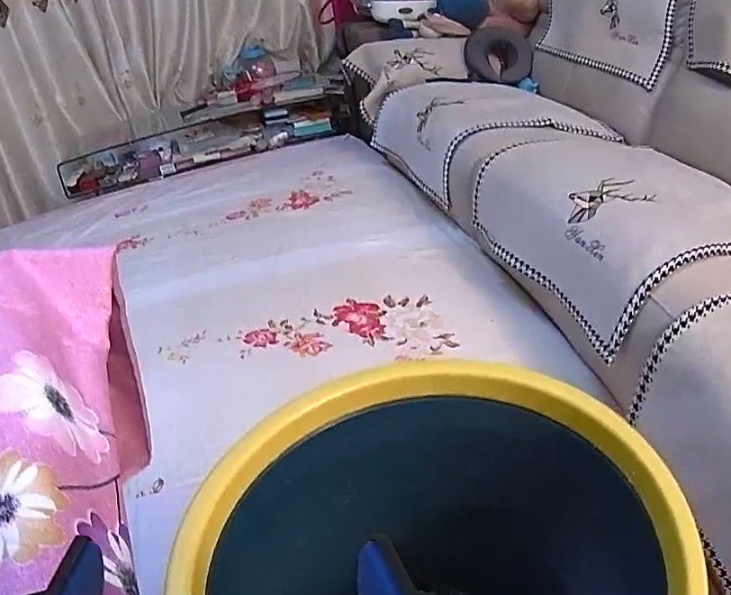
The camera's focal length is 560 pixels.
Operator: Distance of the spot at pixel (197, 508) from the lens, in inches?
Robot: The camera is 8.9 in from the spot at pixel (197, 508).
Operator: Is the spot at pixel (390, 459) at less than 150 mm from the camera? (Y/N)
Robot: N
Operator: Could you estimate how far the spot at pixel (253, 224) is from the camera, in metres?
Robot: Close to 1.681 m.
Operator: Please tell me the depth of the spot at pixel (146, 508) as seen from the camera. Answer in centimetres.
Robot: Around 78.4 cm.
